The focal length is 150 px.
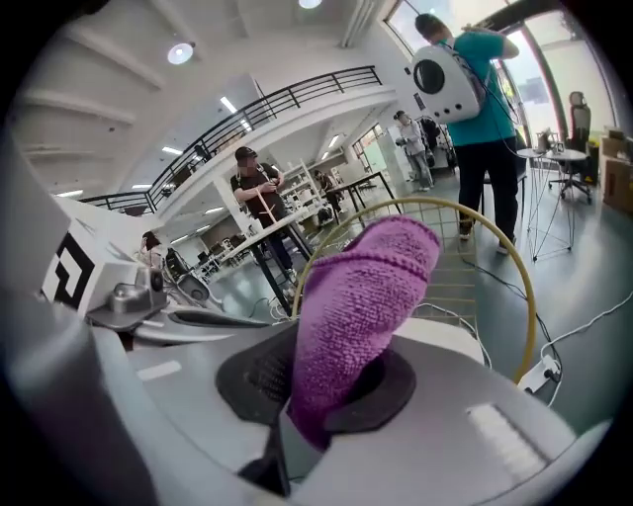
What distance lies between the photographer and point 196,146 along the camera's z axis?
2.849 meters

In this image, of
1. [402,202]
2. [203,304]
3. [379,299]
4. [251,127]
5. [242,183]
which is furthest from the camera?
[251,127]

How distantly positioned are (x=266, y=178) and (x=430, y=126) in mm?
3748

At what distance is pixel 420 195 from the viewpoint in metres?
2.294

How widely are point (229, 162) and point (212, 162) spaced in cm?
48.5

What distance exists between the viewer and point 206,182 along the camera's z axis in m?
3.064

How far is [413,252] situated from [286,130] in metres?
4.005

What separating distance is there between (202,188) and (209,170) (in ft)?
1.621

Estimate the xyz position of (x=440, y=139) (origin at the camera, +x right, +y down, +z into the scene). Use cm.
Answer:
(262.8, -237.0, 228.4)

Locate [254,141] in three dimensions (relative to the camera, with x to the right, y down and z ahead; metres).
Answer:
(-1.507, -2.486, 2.889)

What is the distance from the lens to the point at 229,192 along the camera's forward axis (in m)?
3.239

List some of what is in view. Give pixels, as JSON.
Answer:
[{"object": "purple knitted cloth", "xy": [361, 286]}]

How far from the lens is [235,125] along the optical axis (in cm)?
284.3

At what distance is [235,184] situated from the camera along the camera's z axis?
1.311 m

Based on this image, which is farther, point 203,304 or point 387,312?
point 203,304

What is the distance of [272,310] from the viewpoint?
1420mm

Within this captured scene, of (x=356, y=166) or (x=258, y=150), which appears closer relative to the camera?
(x=356, y=166)

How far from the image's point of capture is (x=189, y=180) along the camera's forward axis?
2.948m
